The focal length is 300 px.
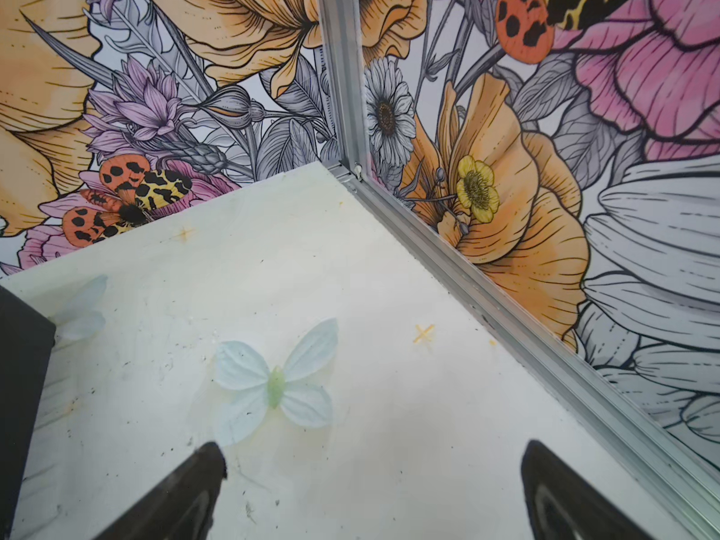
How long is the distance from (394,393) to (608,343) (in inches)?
7.21

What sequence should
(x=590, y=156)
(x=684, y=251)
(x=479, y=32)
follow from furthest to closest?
(x=479, y=32) → (x=590, y=156) → (x=684, y=251)

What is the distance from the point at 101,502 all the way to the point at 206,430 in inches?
2.68

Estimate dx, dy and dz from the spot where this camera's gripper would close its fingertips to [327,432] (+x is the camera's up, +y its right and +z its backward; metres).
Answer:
(-0.050, -0.024, -0.113)

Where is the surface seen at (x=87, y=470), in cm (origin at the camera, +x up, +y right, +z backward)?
(-12.8, -18.6, -20.6)

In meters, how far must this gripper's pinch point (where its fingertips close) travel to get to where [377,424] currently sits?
0.122

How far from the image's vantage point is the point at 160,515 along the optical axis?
0.065m

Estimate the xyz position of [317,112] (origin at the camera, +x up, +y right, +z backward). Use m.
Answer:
(0.211, -0.060, -0.451)

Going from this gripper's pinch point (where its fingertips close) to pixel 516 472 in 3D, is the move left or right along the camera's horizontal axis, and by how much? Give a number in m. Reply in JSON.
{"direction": "right", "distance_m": 0.094}

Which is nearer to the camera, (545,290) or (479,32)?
(479,32)

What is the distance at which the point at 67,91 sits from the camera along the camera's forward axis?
319 mm

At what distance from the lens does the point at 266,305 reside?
287 millimetres

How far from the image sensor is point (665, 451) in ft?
0.695

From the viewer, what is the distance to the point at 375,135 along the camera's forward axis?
0.449 m

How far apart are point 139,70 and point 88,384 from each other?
29.5 cm

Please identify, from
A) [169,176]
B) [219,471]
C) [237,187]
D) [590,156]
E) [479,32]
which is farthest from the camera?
[237,187]

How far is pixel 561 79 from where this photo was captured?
20.3 centimetres

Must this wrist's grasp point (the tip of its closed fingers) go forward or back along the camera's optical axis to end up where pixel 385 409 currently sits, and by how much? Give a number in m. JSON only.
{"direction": "forward", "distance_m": 0.120}

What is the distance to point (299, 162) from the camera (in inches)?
18.92

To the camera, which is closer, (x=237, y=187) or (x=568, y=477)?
(x=568, y=477)

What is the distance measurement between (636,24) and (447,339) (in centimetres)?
20.7

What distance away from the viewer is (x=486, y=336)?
0.786 feet

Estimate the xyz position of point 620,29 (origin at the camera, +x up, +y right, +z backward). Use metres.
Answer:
(0.124, 0.144, -0.168)

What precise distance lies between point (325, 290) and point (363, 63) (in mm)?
291

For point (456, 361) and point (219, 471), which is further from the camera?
point (456, 361)

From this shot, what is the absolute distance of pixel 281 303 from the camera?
287 millimetres

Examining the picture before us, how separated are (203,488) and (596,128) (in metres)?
0.267
